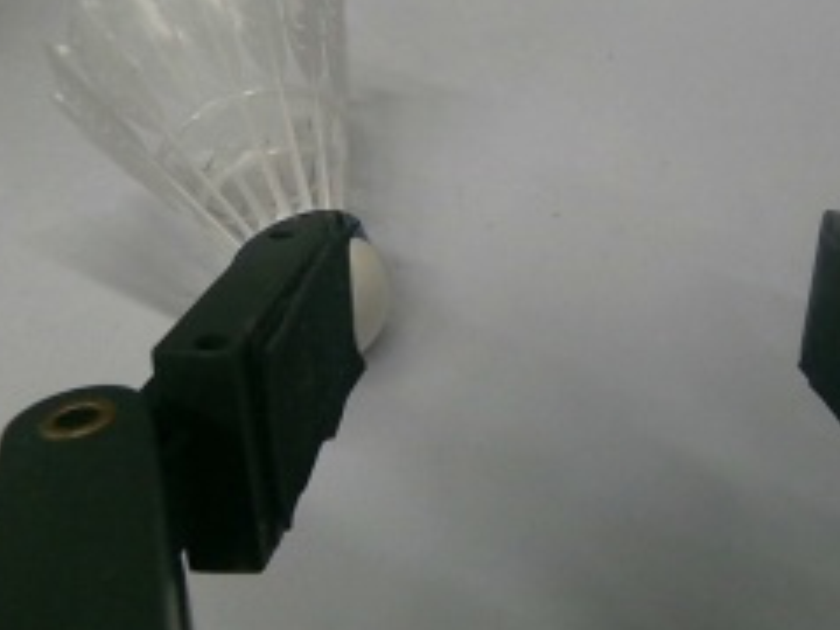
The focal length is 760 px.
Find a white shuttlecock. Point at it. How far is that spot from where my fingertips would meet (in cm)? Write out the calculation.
Where the fingertips would meet: pixel (580, 289), depth ≈ 11.2 cm
White shuttlecock: pixel (197, 57), depth ≈ 13.9 cm
Forward = object depth - fingertip depth = 13.9 - 11.2 = 2.7 cm
Right of the fingertips ≈ -6.8 cm
Down from the fingertips ≈ -4.1 cm
Straight-line distance = √(forward² + right² + down²) = √(2.7² + (-6.8)² + (-4.1)²) = 8.4 cm
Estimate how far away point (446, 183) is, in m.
0.170
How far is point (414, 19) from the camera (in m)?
0.212
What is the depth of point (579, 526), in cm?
11.9
